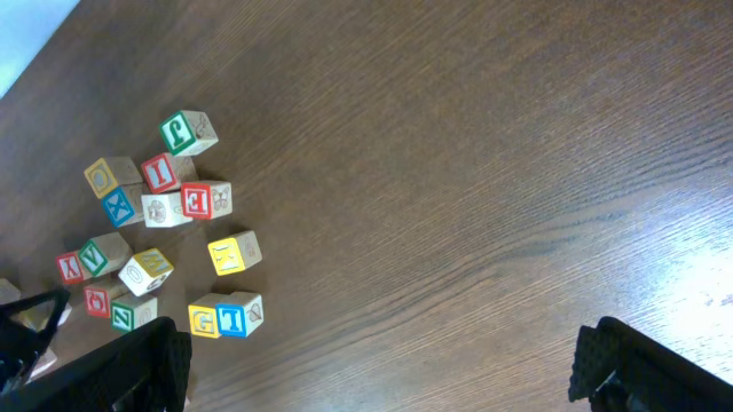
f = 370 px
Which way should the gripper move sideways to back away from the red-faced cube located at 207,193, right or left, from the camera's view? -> right
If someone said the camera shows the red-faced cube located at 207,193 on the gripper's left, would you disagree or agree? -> agree
